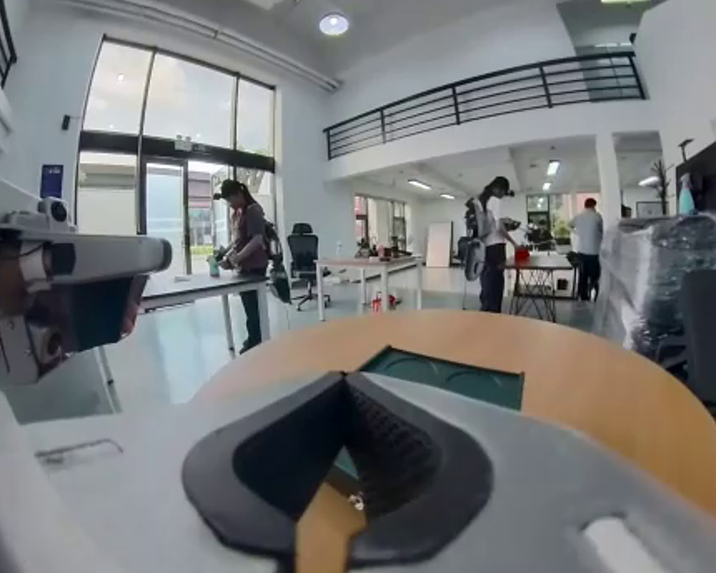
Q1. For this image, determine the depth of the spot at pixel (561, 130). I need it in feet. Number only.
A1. 8.4

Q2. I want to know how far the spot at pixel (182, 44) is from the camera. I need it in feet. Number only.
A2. 7.6

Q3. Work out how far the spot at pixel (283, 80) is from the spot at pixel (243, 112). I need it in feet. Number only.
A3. 3.7

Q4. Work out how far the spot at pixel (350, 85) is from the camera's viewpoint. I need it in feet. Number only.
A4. 14.5

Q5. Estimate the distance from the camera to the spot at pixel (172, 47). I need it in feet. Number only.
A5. 7.5

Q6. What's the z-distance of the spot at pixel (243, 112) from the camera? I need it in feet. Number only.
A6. 12.1

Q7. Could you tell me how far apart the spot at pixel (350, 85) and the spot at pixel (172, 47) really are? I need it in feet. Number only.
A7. 11.9

